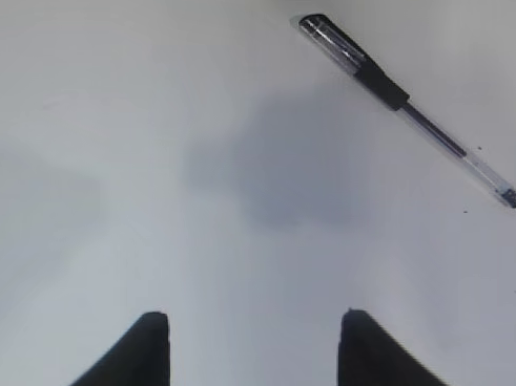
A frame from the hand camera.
How far apart sideways are the gripper tips and the pen seen at 315,25, and in what direction?
[A] 3.3 cm to the left [B] 3.3 cm to the right
B
The pen seen at 315,25: how far in front of the fingers, along the direction the hand points?
[A] 8.1 cm [B] 18.3 cm [C] 12.2 cm [D] 5.4 cm
B
